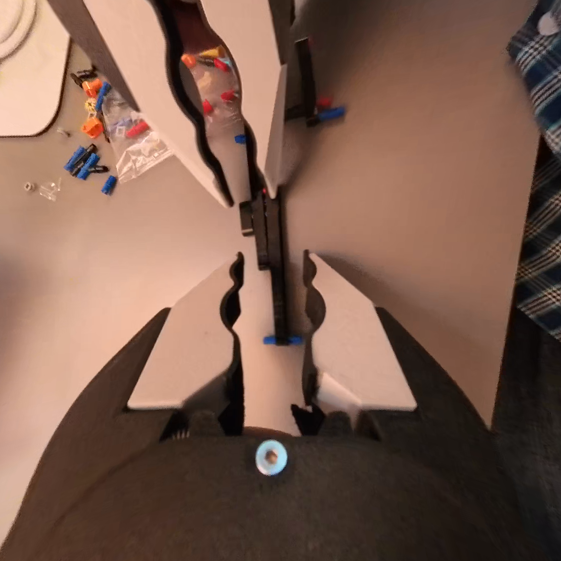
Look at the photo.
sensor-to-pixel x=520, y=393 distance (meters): 0.144
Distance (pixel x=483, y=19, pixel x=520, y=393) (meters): 0.211
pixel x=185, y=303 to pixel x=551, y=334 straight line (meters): 0.194
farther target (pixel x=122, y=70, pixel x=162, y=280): pixel x=162, y=280
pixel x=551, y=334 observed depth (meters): 0.146
